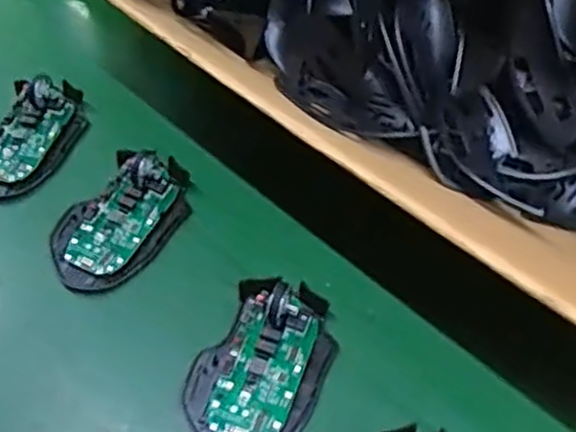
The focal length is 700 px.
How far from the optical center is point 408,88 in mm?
401

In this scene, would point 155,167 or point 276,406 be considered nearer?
point 276,406

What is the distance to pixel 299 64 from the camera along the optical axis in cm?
43.0

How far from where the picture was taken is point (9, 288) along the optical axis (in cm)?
45.6

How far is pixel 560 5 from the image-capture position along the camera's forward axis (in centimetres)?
40.1

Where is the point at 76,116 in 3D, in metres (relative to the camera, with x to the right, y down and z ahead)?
(-0.167, -0.078, 0.548)

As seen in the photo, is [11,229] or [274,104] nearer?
[274,104]

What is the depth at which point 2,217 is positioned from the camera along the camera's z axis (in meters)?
0.49

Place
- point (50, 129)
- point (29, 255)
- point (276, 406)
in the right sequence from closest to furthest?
point (276, 406), point (29, 255), point (50, 129)

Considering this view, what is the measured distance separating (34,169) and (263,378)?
0.794 ft

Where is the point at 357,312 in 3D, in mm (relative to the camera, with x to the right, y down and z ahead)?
(43, 61, 445)

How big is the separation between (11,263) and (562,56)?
366mm

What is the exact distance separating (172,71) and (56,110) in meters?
0.11

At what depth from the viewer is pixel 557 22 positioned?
0.40m

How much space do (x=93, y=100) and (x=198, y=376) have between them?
0.26m

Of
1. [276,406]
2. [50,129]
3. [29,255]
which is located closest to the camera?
[276,406]

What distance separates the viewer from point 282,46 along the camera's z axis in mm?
432

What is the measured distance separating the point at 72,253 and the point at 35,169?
9.0 centimetres

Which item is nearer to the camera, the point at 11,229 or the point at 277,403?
the point at 277,403

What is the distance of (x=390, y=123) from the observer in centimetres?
41.9

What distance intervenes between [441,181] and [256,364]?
149 mm

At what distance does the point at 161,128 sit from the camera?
0.53m

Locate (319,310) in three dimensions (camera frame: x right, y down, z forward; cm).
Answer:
(1.9, 5.9, 43.7)
